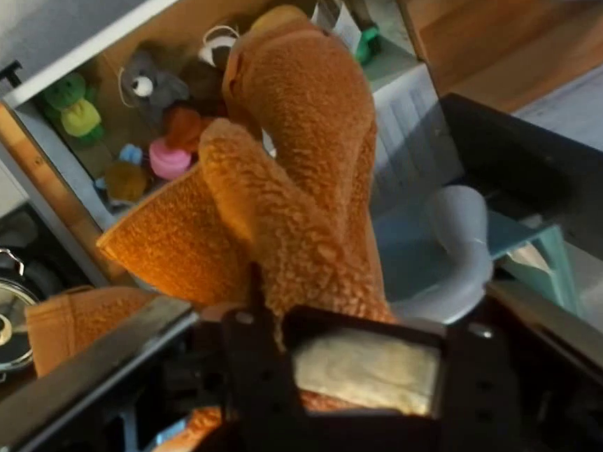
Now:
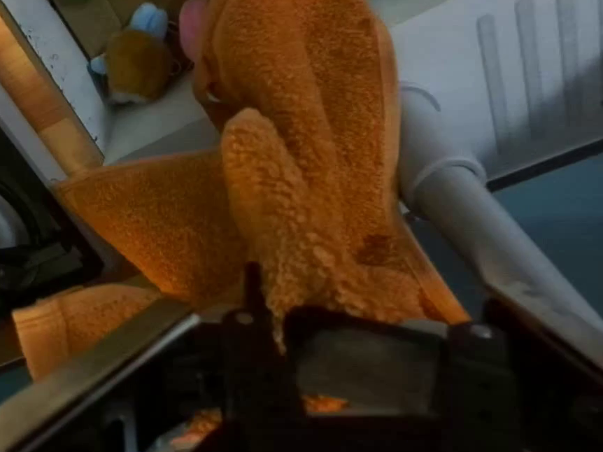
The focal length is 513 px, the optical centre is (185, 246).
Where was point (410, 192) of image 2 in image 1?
hidden
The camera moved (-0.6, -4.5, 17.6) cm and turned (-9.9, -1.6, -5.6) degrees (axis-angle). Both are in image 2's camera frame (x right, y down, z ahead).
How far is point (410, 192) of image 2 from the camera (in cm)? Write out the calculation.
Match in image 1: hidden, so can't triangulate
Depth: about 24.1 cm
